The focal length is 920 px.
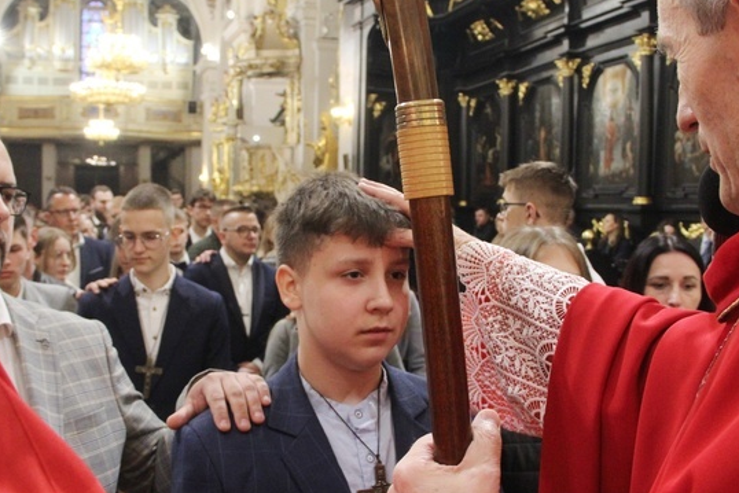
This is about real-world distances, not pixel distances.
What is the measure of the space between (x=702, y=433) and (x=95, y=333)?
6.41 feet

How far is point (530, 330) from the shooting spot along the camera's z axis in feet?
5.67

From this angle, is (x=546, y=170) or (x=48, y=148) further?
(x=48, y=148)

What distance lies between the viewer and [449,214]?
134cm

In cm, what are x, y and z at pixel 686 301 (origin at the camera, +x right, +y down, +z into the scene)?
(128, 22, 374)

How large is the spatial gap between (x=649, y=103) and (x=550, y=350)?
8.09 m

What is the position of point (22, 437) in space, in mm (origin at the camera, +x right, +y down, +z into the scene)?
(-312, 172, 815)

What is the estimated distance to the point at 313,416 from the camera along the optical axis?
198cm

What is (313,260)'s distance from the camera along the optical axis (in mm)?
2080

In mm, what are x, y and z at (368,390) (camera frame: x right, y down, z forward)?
(-2, 333, 2113)

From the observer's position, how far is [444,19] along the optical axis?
43.4 feet

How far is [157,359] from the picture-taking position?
426 centimetres

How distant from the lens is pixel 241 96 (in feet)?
72.8

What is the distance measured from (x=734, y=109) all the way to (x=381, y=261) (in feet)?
3.18

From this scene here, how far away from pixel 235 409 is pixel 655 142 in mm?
8169

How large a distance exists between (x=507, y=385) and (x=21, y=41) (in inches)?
1441

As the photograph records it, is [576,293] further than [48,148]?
No

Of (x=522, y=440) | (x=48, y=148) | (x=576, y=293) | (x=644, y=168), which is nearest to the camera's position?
(x=576, y=293)

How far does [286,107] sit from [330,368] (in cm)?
1777

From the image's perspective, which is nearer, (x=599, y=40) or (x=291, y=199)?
(x=291, y=199)

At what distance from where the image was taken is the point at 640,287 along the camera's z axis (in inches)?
151

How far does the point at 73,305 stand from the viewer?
4.81 metres

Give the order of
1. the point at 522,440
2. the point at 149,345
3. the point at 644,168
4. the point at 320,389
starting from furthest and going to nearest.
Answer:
the point at 644,168 > the point at 149,345 > the point at 522,440 > the point at 320,389
